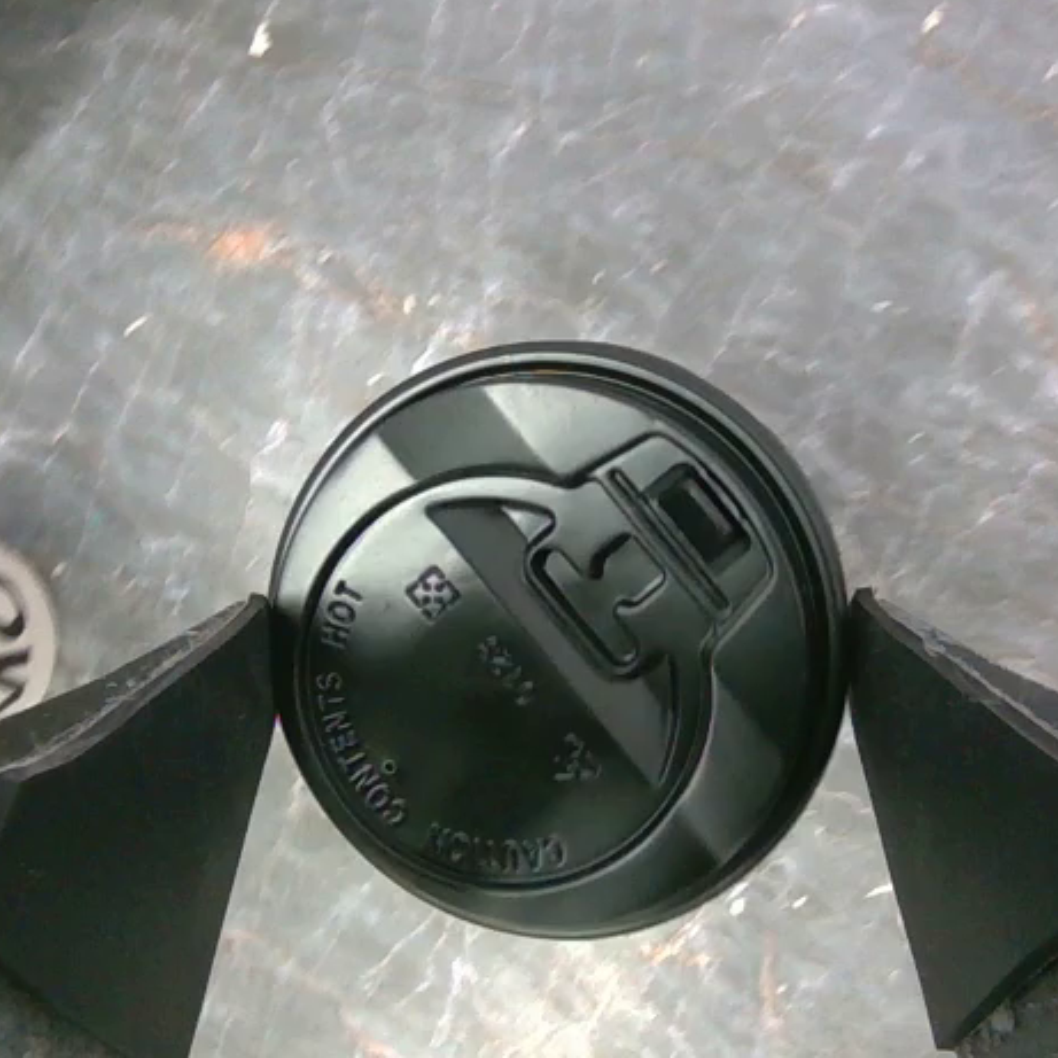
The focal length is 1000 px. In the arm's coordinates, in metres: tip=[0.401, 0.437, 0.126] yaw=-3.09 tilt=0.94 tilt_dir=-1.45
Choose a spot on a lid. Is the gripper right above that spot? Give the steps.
Lid: pixel (558, 581)
Where the gripper would land: (560, 621)
Offset right in the picture ≈ 0.000 m
Offset up in the picture ≈ 0.006 m
Picture right, in the arm's axes = (cos(yaw), sin(yaw)) = (cos(-3.09), sin(-3.09)) = (-0.999, -0.052)
Picture up, in the arm's axes = (-sin(yaw), cos(yaw)) = (0.052, -0.999)
Move = offset right × picture right + offset up × picture up = 0.000 × (-0.999, -0.052) + 0.006 × (0.052, -0.999) = (0.000, -0.006) m
Target = tip + move = (0.401, 0.437) + (0.000, -0.006) = (0.401, 0.431) m
Length of the move = √(0.000² + (-0.006)²) = 0.006 m
Lined up (within 0.02 m)? 0.006 < 0.02, so yes
